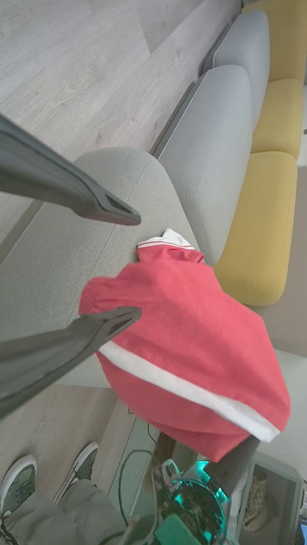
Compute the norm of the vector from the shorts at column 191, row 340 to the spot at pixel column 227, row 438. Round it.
0.08m

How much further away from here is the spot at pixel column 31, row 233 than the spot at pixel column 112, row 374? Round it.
0.28m

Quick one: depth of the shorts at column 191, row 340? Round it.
0.16m

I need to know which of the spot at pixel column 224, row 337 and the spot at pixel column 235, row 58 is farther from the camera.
The spot at pixel column 235, row 58

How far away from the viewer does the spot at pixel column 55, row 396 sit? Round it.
0.74m

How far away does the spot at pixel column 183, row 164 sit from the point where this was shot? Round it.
0.84m

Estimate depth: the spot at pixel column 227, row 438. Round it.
0.15m

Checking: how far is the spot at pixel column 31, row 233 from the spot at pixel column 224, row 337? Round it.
0.46m

